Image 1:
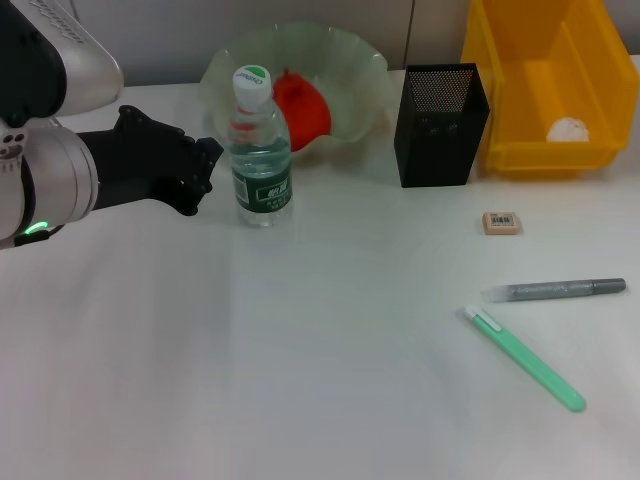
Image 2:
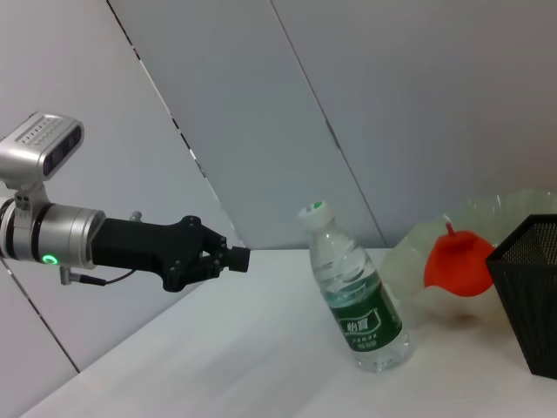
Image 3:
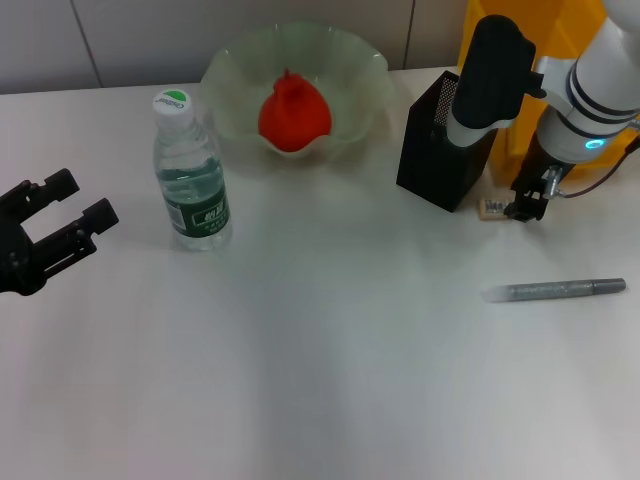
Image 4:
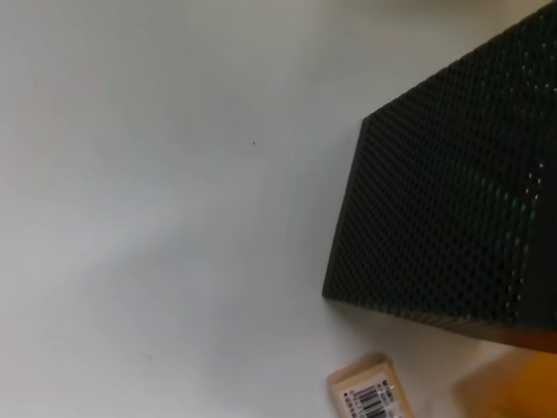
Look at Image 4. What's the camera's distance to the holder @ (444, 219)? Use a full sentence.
The holder @ (444, 219) has a depth from the camera of 13.7 cm.
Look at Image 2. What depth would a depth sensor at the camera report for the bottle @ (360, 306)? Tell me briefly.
From the lens, the bottle @ (360, 306) is about 50.3 cm away.
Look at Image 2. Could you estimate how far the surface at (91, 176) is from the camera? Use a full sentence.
The distance from the camera to the surface at (91, 176) is 97.6 cm.
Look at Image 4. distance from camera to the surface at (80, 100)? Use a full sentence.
Relative to the camera, the surface at (80, 100) sits at a depth of 17.7 cm.
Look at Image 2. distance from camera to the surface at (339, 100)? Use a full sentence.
The camera sees the surface at (339, 100) at a depth of 74.2 cm.
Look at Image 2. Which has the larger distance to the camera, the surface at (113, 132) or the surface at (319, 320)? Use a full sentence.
Comparing how far the surface at (113, 132) and the surface at (319, 320) are from the camera, the farther is the surface at (113, 132).
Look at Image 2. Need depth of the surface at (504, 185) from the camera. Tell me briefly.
The depth of the surface at (504, 185) is 63.5 cm.
